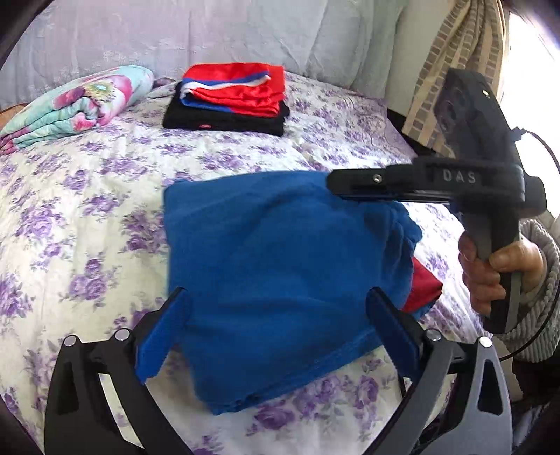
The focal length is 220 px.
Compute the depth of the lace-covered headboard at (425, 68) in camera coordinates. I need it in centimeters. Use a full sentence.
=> This photo doesn't show any lace-covered headboard.
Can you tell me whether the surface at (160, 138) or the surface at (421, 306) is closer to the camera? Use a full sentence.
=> The surface at (160, 138) and the surface at (421, 306) differ in depth, and the closer of them is the surface at (421, 306).
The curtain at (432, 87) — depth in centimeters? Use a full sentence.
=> The range from the camera to the curtain at (432, 87) is 51.4 centimeters.
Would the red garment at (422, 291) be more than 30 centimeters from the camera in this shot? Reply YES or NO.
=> NO
